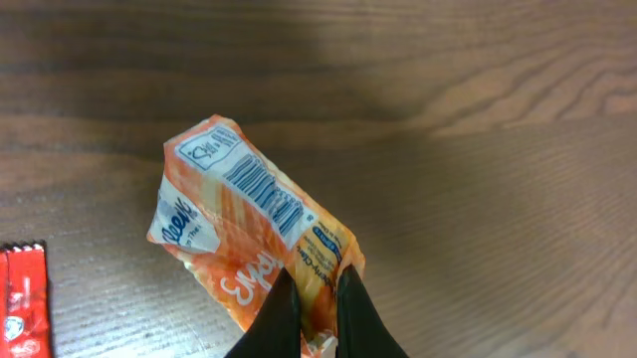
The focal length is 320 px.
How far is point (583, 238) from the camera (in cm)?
27.2
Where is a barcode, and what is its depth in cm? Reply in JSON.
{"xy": [249, 175], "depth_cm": 9.5}
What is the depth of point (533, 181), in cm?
25.6
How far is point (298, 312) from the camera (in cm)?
6.9
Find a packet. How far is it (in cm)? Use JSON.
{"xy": [240, 224], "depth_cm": 9.5}
